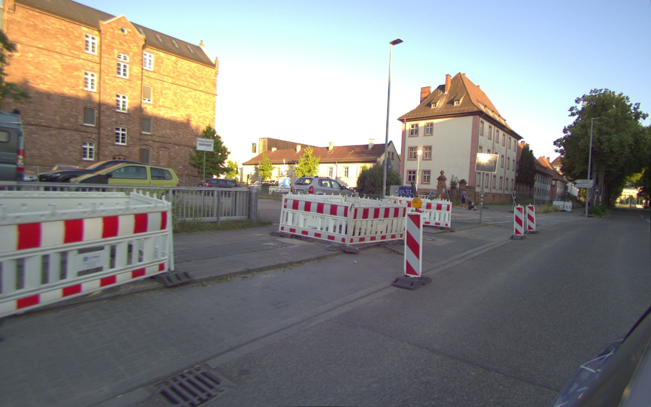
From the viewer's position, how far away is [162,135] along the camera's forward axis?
43.9 meters

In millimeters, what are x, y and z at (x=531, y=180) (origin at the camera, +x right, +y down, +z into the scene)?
(44086, -3884, 70691)

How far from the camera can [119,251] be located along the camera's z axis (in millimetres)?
6136

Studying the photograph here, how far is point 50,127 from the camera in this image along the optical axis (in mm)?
35576

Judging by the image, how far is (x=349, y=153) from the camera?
5880 centimetres

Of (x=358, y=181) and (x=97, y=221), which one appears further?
(x=358, y=181)

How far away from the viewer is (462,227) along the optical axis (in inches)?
572

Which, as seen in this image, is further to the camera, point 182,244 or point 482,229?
point 482,229

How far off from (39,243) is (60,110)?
42473 mm

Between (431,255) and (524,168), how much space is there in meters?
75.0

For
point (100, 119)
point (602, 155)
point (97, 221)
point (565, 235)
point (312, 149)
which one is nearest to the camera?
point (97, 221)

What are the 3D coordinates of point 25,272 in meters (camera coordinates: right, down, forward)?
(-4.56, 1.08, 5.18)

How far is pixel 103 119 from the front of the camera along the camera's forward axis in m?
38.6

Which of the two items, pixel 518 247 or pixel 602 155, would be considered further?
pixel 602 155

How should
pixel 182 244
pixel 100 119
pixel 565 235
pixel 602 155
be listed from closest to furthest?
pixel 182 244, pixel 565 235, pixel 602 155, pixel 100 119

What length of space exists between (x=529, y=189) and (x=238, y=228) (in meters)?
71.8

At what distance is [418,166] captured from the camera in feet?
159

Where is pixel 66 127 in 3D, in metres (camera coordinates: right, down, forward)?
(-27.75, -7.62, 36.64)

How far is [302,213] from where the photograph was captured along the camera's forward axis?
885 cm

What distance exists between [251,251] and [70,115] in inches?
1605

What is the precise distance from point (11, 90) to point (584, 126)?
4317 centimetres

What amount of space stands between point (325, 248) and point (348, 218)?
875 mm

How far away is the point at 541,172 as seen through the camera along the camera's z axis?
76.5m
